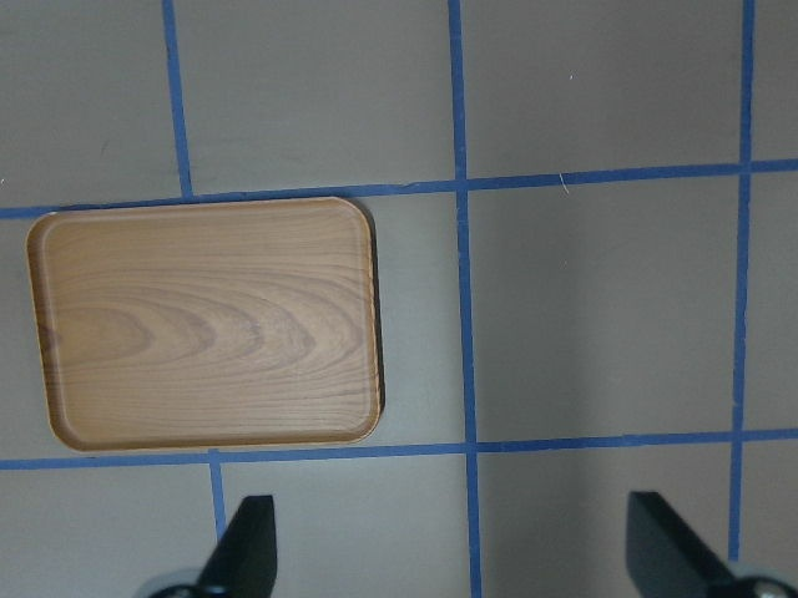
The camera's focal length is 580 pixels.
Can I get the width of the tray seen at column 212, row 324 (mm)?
312
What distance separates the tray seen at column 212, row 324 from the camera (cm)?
53.0
